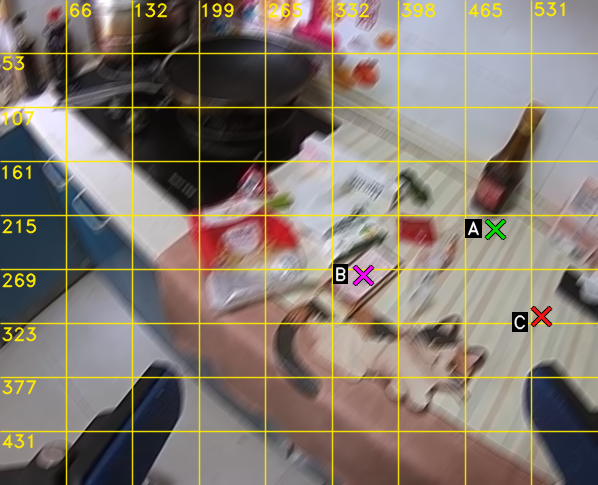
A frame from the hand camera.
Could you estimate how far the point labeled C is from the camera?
0.601 m
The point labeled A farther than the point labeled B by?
0.101 m
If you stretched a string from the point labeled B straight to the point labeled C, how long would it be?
0.318 m
